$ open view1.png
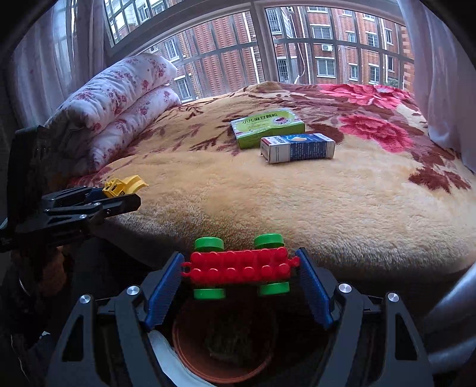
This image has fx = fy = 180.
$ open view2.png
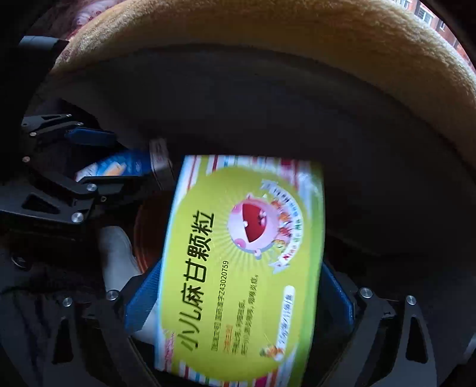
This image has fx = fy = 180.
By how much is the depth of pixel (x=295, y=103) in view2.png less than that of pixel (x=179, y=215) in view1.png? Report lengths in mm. 117 mm
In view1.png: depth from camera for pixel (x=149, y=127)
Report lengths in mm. 581 mm
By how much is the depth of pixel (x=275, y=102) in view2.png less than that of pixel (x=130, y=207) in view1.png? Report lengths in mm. 45 mm
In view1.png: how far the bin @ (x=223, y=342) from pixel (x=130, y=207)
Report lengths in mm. 467 mm
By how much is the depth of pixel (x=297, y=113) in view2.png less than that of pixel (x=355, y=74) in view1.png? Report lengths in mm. 405 mm
